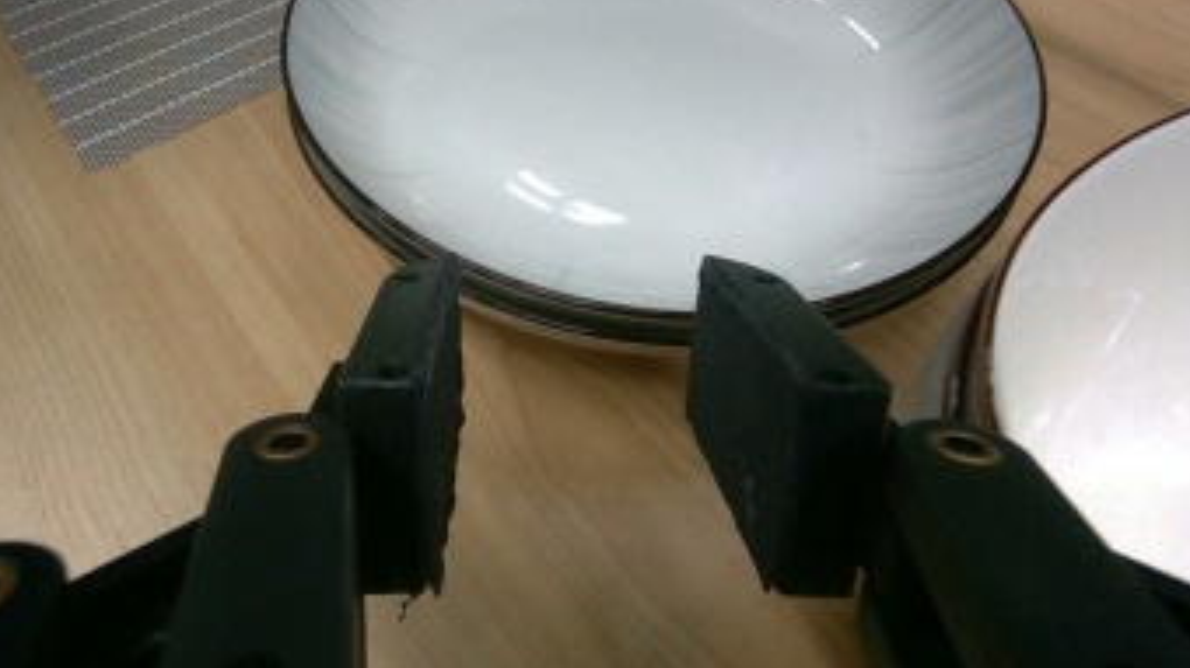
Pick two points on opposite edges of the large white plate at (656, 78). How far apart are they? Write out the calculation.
Physical size ~ 16.4 cm
Edge pixels: (288, 106), (1044, 106)
Size in the image = 1044 - 288 = 756 px
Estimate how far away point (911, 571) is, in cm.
6.7
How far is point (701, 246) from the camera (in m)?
0.178
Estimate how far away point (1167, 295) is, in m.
0.103
